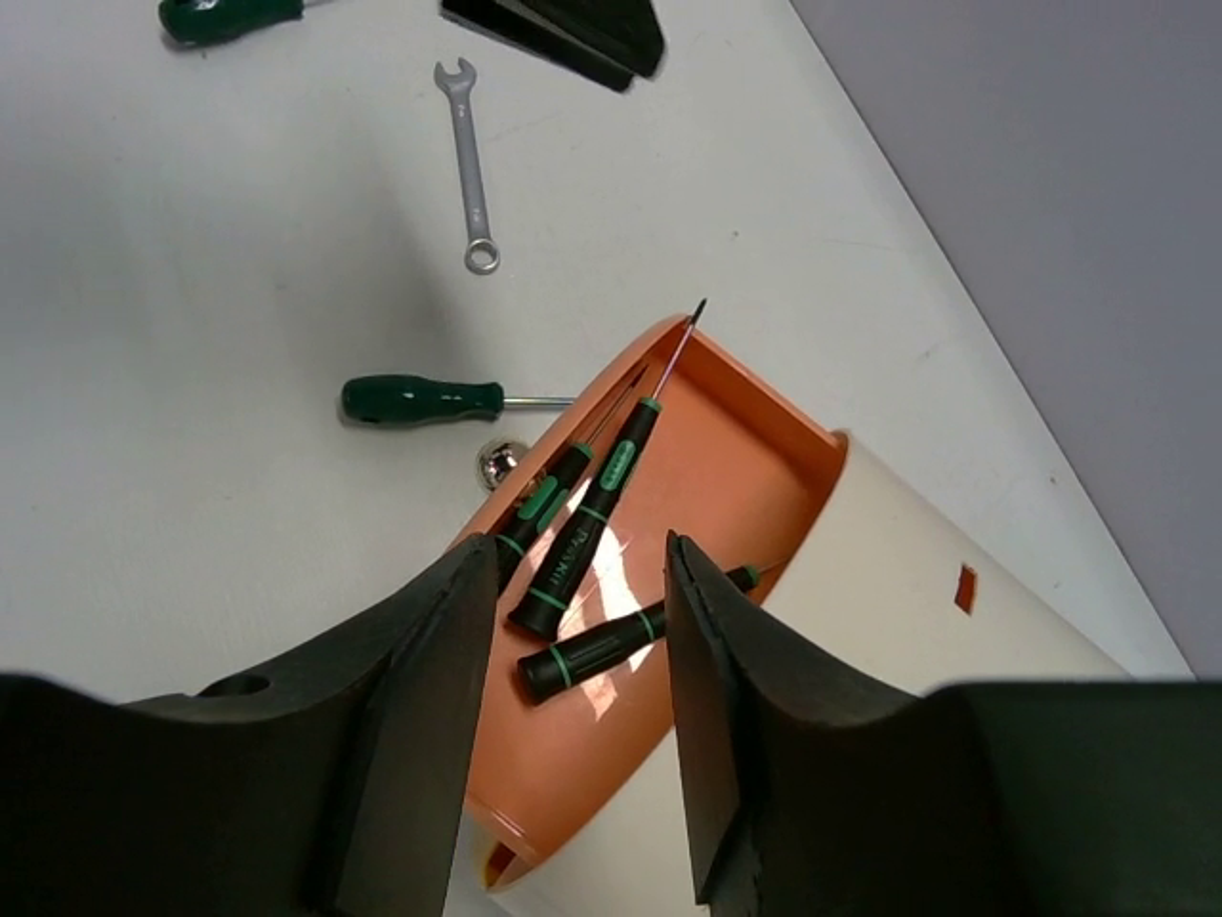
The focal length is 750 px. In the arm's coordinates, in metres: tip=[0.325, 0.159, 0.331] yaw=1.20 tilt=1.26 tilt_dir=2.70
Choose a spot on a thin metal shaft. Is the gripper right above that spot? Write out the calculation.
Thin metal shaft: pixel (655, 392)
Spot straight below the gripper: (513, 643)
Error right in the image ≈ 0.051 m
Error up in the image ≈ 0.099 m
Image right, in the arm's axes = (cos(yaw), sin(yaw)) = (cos(1.20), sin(1.20)) = (0.362, 0.932)
Image up, in the arm's axes = (-sin(yaw), cos(yaw)) = (-0.932, 0.362)
Move = error right × image right + error up × image up = 0.051 × (0.362, 0.932) + 0.099 × (-0.932, 0.362) = (-0.074, 0.083) m
New position = tip + move = (0.325, 0.159) + (-0.074, 0.083) = (0.251, 0.242) m
Distance to move = √((-0.074)² + 0.083²) = 0.111 m
Lined up (within 0.02 m)? 0.111 ≥ 0.02, so no
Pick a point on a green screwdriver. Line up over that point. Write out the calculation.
Green screwdriver: pixel (541, 610)
Spot straight below the gripper: (513, 643)
Error right in the image ≈ 0.008 m
Error up in the image ≈ 0.010 m
Image right, in the arm's axes = (cos(yaw), sin(yaw)) = (cos(1.20), sin(1.20)) = (0.362, 0.932)
Image up, in the arm's axes = (-sin(yaw), cos(yaw)) = (-0.932, 0.362)
Move = error right × image right + error up × image up = 0.008 × (0.362, 0.932) + 0.010 × (-0.932, 0.362) = (-0.006, 0.011) m
New position = tip + move = (0.325, 0.159) + (-0.006, 0.011) = (0.319, 0.170) m
Distance to move = √((-0.006)² + 0.011²) = 0.013 m
Already lined up (within 0.02 m)? 0.013 < 0.02, so yes
